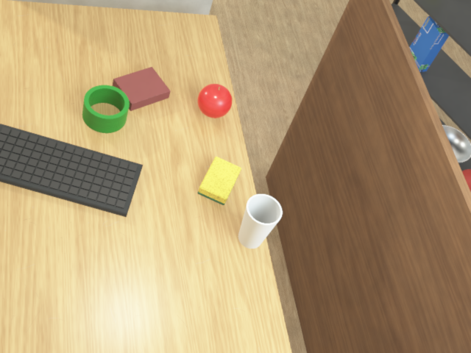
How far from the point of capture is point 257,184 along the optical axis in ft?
8.18

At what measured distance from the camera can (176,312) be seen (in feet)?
4.35

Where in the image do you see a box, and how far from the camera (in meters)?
(142, 87), 1.601 meters

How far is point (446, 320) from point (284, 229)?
36.53 inches

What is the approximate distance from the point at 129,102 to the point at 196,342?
55.9 centimetres

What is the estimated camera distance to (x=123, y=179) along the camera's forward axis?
145.6cm

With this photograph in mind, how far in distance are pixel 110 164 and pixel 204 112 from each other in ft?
0.84

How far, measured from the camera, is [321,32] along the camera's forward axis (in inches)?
120.68

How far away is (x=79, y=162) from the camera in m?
1.45

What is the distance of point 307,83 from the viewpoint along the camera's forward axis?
112.50 inches

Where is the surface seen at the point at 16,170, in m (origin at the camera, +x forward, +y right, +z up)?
(1.407, -0.429, 0.012)

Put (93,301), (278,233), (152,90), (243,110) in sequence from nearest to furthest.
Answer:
(93,301) → (152,90) → (278,233) → (243,110)

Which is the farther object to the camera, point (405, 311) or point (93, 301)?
point (405, 311)

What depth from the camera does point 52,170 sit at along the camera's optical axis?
1.42 metres

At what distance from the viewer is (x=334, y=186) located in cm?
197.8

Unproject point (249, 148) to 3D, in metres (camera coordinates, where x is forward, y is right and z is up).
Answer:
(2.580, 0.052, 0.099)

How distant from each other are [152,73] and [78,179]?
0.34 metres

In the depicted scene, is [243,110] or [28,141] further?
[243,110]
